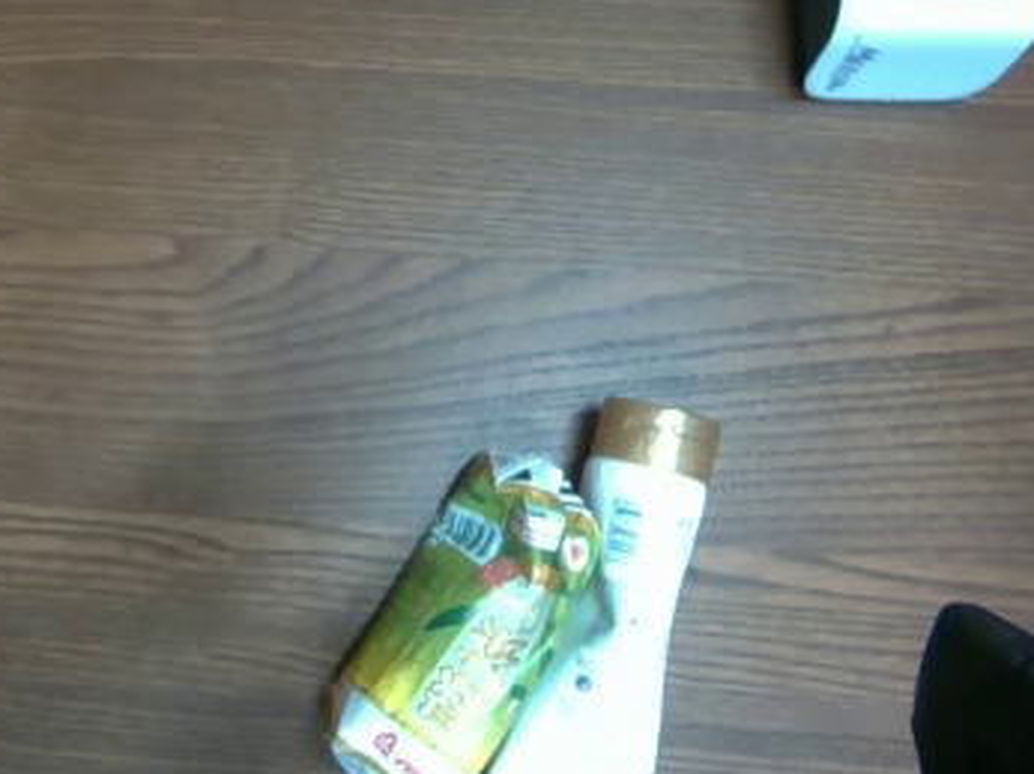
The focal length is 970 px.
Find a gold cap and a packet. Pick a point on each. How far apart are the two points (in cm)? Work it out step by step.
Gold cap: at (649, 434), depth ≈ 37.7 cm
Packet: at (437, 676), depth ≈ 36.0 cm
Gap in the image plane ≈ 12.1 cm
Depth gap = 37.7 - 36.0 = 1.7 cm
Straight-line distance = √(gap in the image plane² + depth gap²) = √(12.1² + 1.7²) = 12.2 cm
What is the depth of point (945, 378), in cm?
43.2
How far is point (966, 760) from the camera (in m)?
0.079
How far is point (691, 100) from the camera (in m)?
0.459
